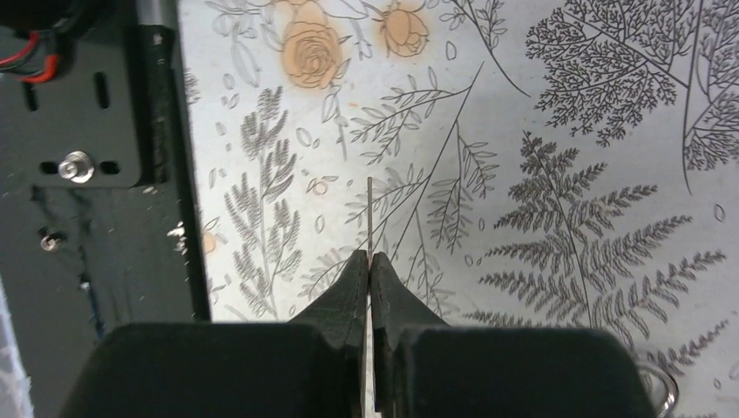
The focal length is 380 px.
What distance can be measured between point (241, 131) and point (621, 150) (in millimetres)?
158

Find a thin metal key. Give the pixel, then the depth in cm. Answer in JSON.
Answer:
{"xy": [369, 219], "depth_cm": 16.8}

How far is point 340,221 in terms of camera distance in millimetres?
171

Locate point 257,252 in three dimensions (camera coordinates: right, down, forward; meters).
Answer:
(-0.056, 0.019, 0.182)

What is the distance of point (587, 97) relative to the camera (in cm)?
14.2

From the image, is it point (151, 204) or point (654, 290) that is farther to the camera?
point (151, 204)

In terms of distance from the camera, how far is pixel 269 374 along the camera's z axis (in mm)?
32

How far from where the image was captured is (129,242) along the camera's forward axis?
7.62 inches

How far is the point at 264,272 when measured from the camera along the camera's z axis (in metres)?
0.18

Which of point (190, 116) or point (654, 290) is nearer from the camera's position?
point (654, 290)

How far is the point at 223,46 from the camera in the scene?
0.17m

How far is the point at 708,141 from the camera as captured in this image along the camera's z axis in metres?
0.14

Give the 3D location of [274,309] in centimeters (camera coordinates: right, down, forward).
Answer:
(-4.9, 4.8, 18.7)

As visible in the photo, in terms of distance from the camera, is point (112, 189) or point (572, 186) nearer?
point (572, 186)

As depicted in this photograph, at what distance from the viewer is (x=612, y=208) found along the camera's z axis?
149mm

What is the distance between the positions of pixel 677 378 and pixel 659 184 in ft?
0.28

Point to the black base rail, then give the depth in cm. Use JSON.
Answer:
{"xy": [87, 131], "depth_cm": 17.6}

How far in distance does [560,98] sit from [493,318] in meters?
0.10

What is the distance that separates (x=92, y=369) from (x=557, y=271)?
0.16 metres
